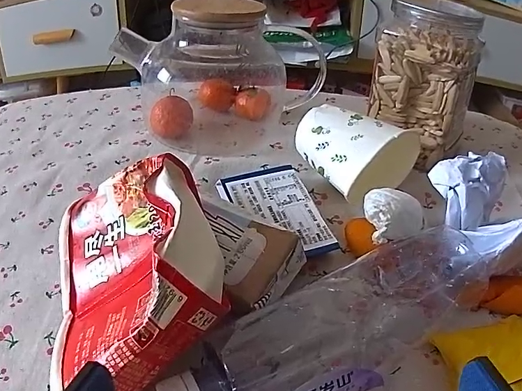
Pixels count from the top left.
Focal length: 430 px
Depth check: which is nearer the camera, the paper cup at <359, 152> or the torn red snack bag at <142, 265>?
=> the torn red snack bag
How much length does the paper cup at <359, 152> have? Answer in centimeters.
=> 9.6 cm
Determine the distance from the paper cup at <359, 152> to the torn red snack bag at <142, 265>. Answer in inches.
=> 7.6 in
